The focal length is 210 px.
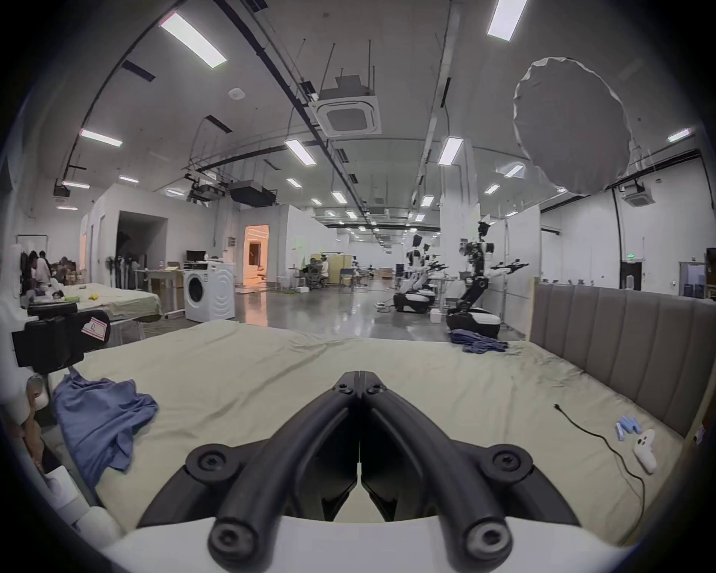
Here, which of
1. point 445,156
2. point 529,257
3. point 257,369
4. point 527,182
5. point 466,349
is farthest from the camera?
point 527,182

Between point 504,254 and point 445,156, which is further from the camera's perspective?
point 445,156

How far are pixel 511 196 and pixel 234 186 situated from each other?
1041.9 centimetres

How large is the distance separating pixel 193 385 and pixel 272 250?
292.67 inches

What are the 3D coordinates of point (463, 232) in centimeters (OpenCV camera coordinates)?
(312.4, -159.8, 571.8)

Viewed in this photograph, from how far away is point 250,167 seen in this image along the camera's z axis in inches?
259.43

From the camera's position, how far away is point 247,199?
660.3cm

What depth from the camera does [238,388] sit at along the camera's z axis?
504 mm

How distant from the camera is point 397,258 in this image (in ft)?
25.589

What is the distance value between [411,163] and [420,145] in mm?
999

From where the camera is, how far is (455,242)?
5.819 meters

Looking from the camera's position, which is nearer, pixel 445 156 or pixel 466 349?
pixel 466 349

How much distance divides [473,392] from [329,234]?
8.490m

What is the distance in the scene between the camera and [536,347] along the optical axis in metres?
0.832

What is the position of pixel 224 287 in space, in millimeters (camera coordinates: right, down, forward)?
(-1913, 8, 2701)

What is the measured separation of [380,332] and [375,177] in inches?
280.38

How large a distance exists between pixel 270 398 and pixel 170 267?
3.304 metres

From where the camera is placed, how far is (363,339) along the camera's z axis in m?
1.075

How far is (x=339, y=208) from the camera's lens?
8.349 m

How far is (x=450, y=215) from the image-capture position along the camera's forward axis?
5859mm

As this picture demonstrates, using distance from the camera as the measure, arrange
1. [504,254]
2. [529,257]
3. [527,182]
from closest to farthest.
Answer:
[529,257]
[504,254]
[527,182]

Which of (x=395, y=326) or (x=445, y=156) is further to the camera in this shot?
(x=445, y=156)

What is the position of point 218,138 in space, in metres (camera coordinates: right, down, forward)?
(-4.639, -4.898, 4.960)
